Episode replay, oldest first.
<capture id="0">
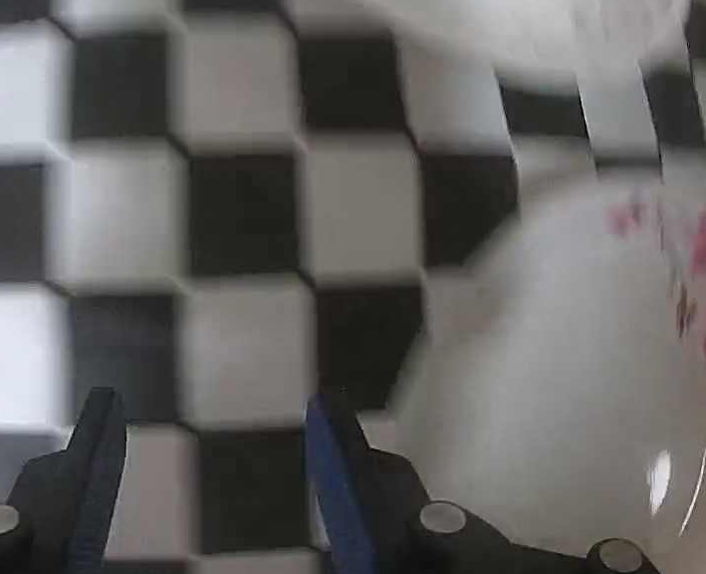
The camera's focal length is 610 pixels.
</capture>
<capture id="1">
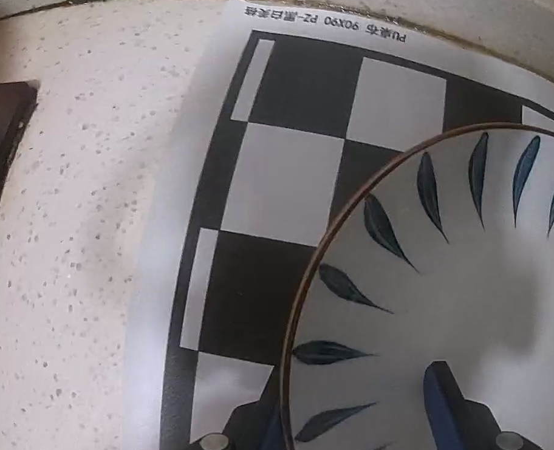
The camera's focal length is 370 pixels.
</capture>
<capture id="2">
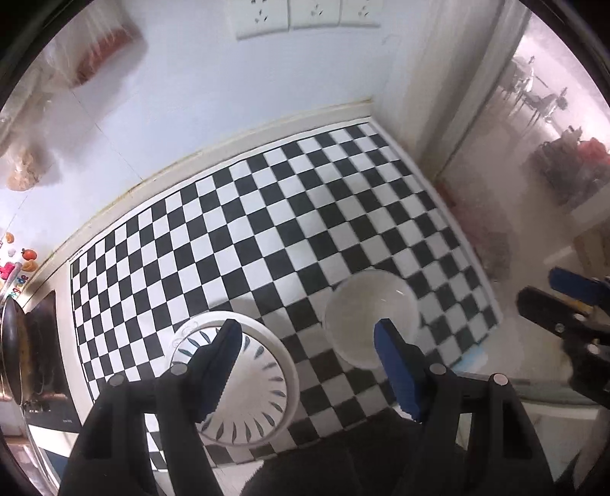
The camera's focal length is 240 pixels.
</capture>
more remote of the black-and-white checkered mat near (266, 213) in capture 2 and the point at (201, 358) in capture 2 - the black-and-white checkered mat near (266, 213) in capture 2
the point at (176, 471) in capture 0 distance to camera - 18.4cm
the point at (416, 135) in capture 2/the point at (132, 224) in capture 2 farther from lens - the point at (416, 135) in capture 2
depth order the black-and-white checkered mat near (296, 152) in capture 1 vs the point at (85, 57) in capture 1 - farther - the point at (85, 57) in capture 1
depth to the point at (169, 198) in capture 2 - 40.4cm
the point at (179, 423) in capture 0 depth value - 18.5cm
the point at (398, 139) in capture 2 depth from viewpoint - 50.9cm
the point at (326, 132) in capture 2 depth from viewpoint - 44.4cm
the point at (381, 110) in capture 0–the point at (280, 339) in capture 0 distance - 8.7cm
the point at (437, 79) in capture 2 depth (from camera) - 31.9cm
